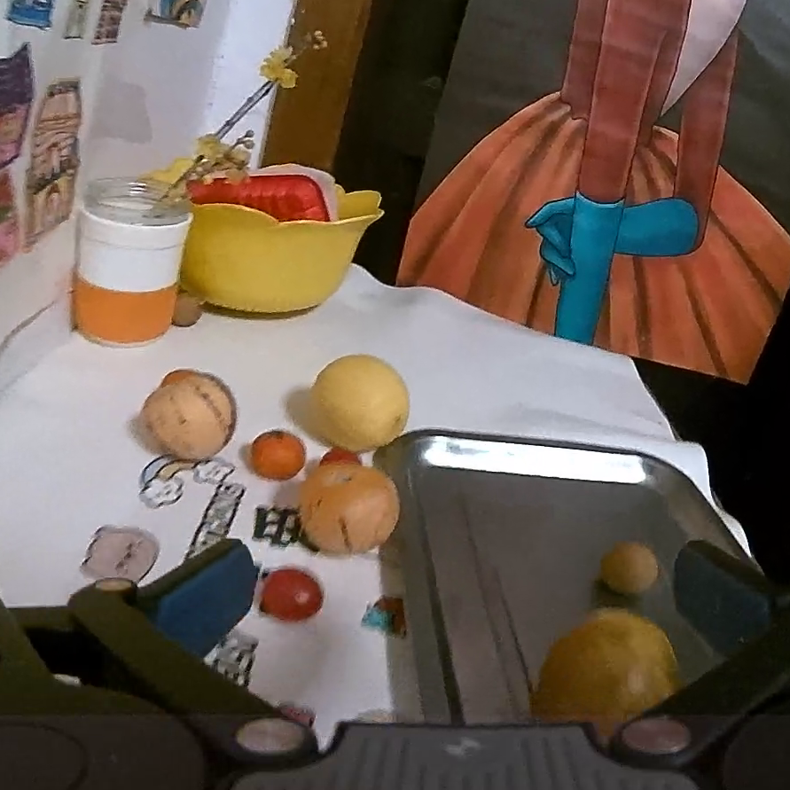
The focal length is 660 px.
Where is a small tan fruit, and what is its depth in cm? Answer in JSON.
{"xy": [629, 567], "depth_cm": 31.6}
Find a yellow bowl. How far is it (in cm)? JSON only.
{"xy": [281, 255], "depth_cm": 47.7}
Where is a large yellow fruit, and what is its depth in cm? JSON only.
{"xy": [605, 672], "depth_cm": 18.8}
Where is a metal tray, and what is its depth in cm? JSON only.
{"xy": [529, 508], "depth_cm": 37.7}
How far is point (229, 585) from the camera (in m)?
0.123
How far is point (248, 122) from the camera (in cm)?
62.2
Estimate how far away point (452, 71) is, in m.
0.800
